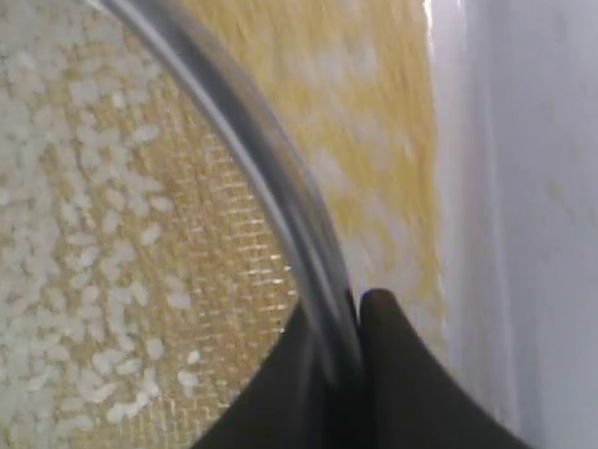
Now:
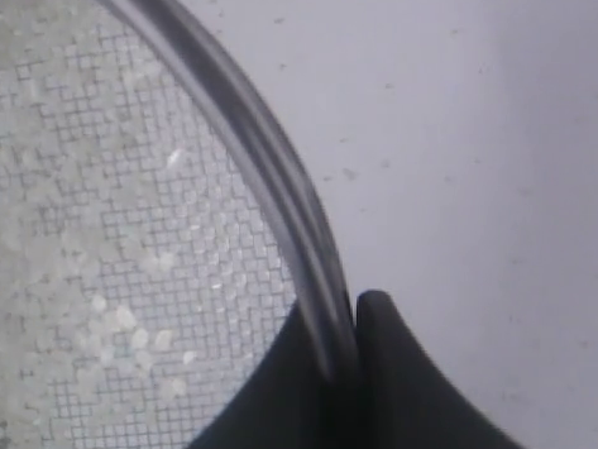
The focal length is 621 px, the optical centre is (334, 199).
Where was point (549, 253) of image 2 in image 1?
out of view
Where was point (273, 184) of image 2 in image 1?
moved
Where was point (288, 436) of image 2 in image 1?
on the gripper
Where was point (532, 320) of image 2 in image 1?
out of view
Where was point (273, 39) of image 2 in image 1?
out of view
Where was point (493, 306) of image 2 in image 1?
out of view
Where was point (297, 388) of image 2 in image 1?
on the gripper
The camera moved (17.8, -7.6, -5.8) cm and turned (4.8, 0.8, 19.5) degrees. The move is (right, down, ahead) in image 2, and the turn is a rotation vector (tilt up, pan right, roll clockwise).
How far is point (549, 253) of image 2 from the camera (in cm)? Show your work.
Same point in image 1: out of view, so can't triangulate
Depth ≈ 20.7 cm
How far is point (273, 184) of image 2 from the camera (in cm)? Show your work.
Same point in image 1: it moved, so can't triangulate
Depth ≈ 8.8 cm
